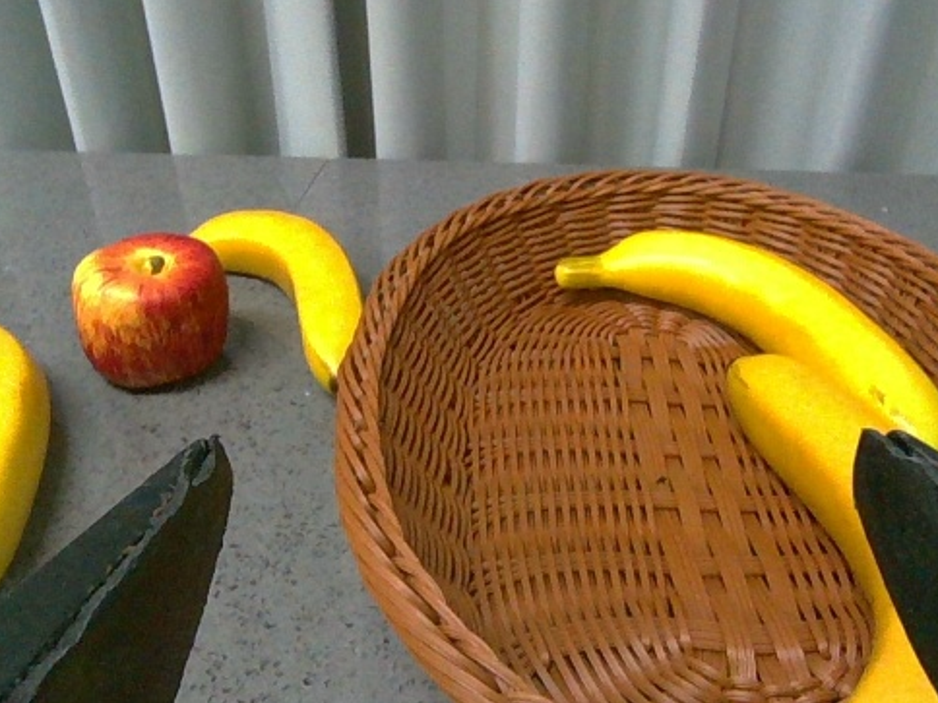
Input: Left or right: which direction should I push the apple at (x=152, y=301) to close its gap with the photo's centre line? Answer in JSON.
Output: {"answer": "right"}
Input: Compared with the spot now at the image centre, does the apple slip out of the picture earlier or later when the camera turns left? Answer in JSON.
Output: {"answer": "later"}
